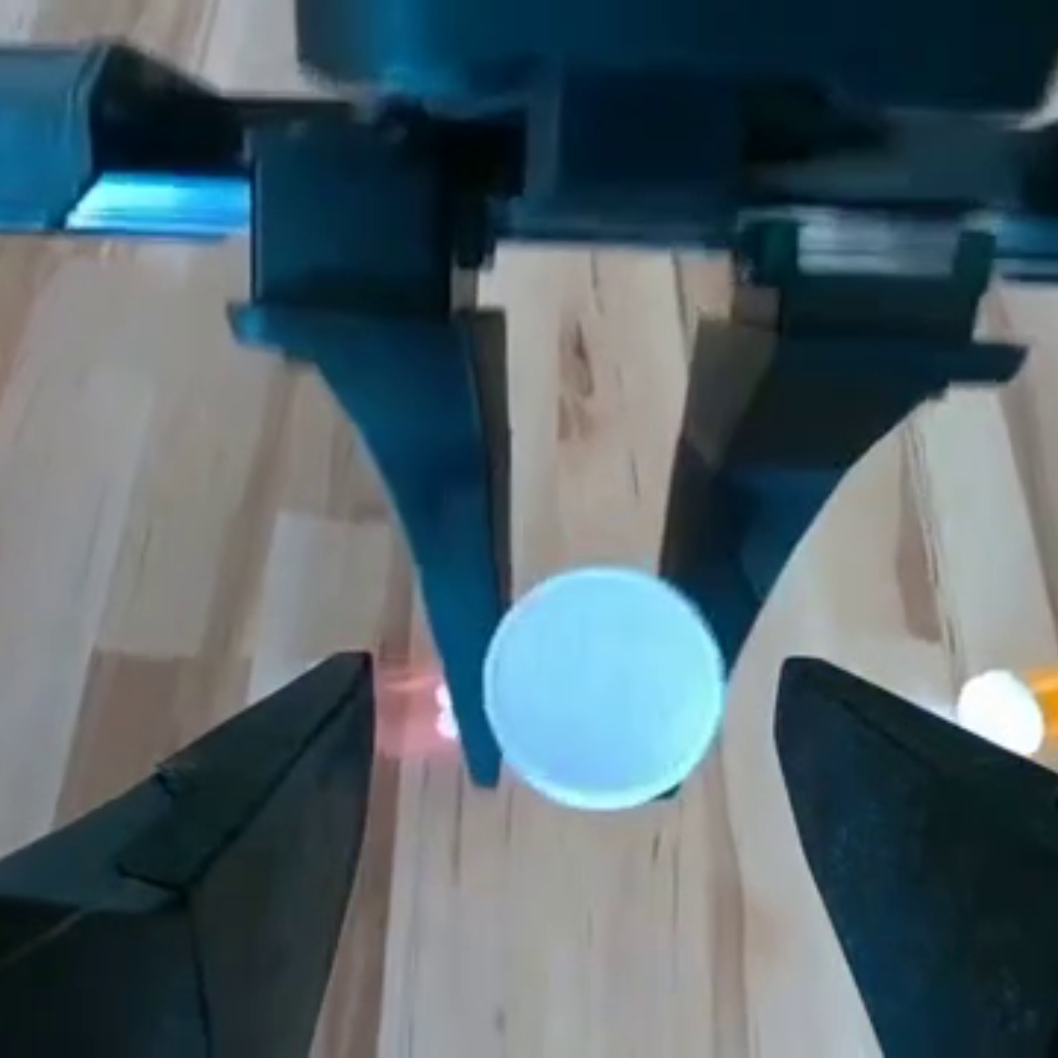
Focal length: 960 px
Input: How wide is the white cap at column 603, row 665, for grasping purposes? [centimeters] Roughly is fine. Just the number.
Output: 3
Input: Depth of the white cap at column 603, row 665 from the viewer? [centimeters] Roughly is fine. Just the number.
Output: 11
